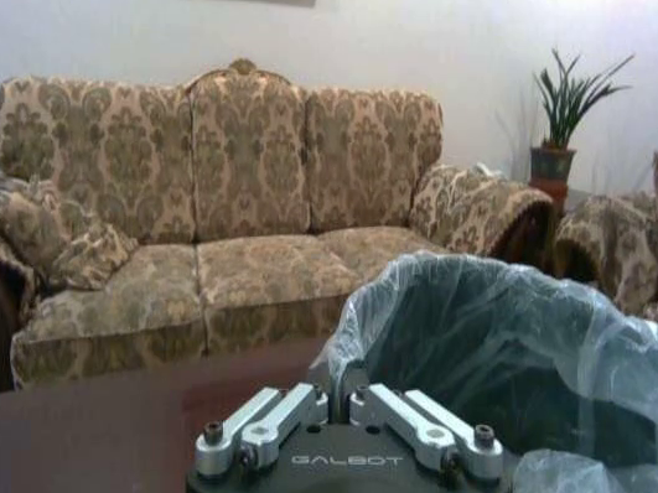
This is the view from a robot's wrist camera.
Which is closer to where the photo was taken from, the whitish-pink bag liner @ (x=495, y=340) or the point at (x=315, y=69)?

whitish-pink bag liner @ (x=495, y=340)

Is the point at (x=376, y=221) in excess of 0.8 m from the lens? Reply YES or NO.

YES

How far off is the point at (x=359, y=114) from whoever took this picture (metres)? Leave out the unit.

2.020

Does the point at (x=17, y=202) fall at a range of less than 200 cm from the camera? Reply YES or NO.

YES

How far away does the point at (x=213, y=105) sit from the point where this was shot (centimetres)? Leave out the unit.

180.2

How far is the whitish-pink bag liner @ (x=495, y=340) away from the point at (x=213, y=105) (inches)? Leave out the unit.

67.0

